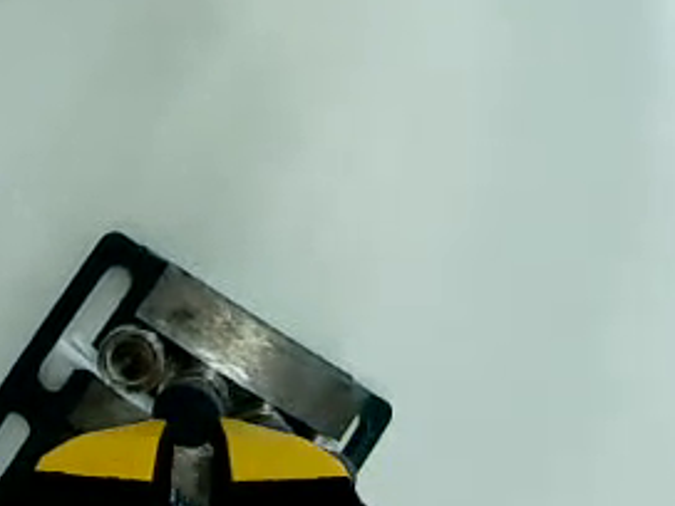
How much greater is the camera distance to the spot at (512, 95) than to the spot at (135, 65)? Use inches.
Answer: 2.3 in.
does the camera sit more than 7 in from the spot at (408, 189)
(Y/N)
Answer: Y.
Estimate depth: the spot at (122, 467). Use inches.
Answer: 3.3 in.
